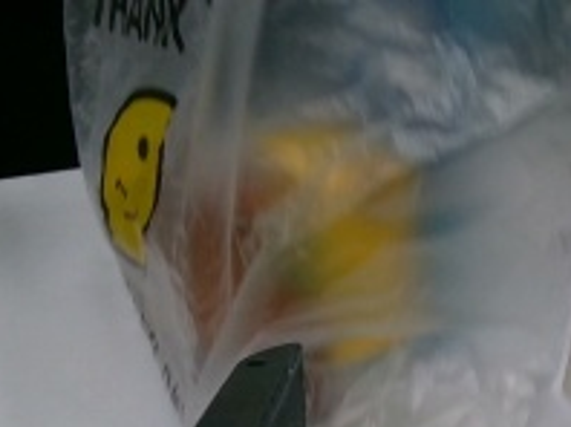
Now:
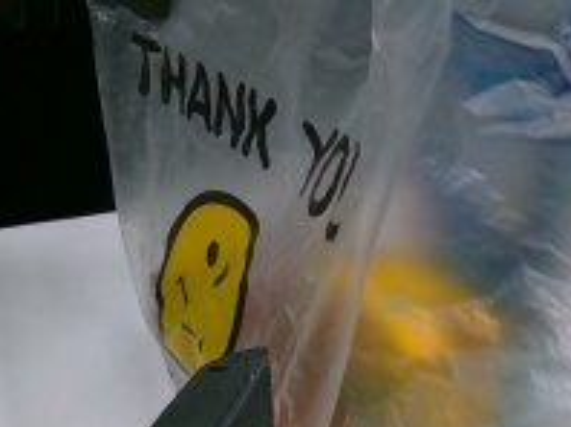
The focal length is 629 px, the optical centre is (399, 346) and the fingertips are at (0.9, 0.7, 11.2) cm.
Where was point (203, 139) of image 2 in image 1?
[134, 48]
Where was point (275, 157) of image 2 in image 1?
[188, 38]
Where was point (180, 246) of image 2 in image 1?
[113, 151]
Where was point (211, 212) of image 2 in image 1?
[138, 110]
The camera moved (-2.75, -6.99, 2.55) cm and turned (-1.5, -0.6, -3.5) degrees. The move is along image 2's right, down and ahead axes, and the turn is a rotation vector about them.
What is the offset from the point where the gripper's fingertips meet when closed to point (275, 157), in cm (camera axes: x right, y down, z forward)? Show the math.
Match in image 1: (188, 38)
Lens distortion: small
Corrected for the turn = (188, 38) rotated by (1.5, 0.6, 3.5) degrees = (212, 6)
Disparity in y = 6 - 157 = -151 px
Pixels from centre = 6 - 346 = -340 px
Depth = (focal length * move down - pixels from centre * move ahead) / disparity = (629 * (-6.99) - (-340) * 2.55) / (-151) = (-4396.71 - (-867)) / (-151) = -3529.71 / (-151) = 23.4 cm
Right of the camera = (x - centre x) * depth / focal length = (275 - 399) * 23.4 / 629 = -4.6 cm
Down from the camera = (y - centre y) * depth / focal length = (157 - 346) * 23.4 / 629 = -7.0 cm
Offset = (right, down, depth) - fingertips = (-4.6, -7.0, 23.4) - (0.9, 0.7, 11.2) = (-5.5, -7.7, 12.2) cm
Would the fingertips close on that exact spot? no
